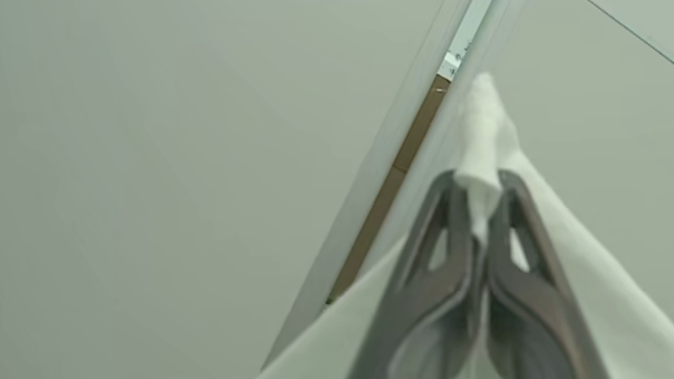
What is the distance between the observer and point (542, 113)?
0.792 meters

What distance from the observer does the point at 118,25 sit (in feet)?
2.152

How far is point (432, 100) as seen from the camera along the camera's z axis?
29.55 inches

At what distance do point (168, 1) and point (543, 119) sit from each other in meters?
0.462

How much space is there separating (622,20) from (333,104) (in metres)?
0.436

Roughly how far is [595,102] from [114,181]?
23.21 inches

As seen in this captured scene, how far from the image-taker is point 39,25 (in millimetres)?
641

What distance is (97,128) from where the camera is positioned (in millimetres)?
655

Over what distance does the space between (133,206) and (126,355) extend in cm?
14.5

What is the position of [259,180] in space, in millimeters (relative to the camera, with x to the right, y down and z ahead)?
(-78, -11, 692)

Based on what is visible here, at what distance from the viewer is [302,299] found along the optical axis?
706 millimetres

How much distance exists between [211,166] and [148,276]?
0.123 meters

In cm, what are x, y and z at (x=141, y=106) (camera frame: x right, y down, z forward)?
(-18.8, -8.3, 66.4)

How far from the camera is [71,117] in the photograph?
65.1 centimetres

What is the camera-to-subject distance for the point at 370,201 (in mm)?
723

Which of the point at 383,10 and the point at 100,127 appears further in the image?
the point at 383,10

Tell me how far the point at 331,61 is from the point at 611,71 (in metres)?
0.394

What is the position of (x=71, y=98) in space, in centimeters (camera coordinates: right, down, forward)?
(-24.7, -8.7, 65.0)

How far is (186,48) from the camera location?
67.1cm
